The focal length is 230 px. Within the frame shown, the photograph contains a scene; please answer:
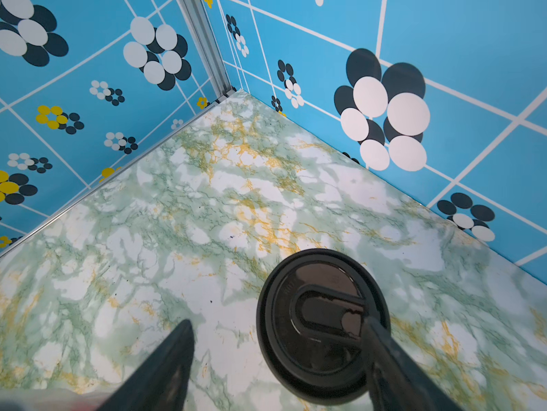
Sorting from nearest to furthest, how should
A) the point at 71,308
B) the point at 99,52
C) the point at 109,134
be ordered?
the point at 71,308 < the point at 99,52 < the point at 109,134

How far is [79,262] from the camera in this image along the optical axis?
414 mm

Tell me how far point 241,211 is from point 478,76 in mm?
337

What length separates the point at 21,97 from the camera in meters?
0.398

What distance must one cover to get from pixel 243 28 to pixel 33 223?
0.611 meters

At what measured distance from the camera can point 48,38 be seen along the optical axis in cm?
38.2

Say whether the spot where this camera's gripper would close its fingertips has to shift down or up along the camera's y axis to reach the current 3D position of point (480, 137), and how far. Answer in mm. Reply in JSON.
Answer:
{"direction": "up", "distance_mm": 116}

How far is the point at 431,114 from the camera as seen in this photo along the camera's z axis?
0.877ft

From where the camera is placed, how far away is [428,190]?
336mm

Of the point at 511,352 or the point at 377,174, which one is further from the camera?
the point at 377,174

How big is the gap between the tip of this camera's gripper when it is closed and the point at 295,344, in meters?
0.057

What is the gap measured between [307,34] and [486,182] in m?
0.293

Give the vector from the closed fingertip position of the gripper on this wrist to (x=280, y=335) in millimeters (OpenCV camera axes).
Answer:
(5, 27, 50)

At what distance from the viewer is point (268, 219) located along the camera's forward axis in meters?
0.392

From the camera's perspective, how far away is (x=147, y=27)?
459mm

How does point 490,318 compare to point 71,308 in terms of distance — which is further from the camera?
point 71,308

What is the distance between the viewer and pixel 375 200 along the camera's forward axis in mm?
375

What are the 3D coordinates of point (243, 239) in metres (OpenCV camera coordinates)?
(-0.049, 0.052, 0.381)

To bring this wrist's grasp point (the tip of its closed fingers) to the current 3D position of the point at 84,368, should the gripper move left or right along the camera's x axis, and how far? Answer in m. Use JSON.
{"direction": "left", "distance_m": 0.268}

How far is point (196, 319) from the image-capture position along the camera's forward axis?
1.090 feet

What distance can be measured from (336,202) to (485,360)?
0.245 metres

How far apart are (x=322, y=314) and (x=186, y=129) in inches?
20.76

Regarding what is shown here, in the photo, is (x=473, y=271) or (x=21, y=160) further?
(x=21, y=160)

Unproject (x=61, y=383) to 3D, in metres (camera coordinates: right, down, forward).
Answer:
(-0.296, 0.231, 0.320)

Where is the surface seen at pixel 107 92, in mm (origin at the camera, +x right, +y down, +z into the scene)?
(-352, -223, 475)

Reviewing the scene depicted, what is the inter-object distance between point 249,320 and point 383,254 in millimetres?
209

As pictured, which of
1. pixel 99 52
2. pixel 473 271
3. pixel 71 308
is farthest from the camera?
pixel 99 52
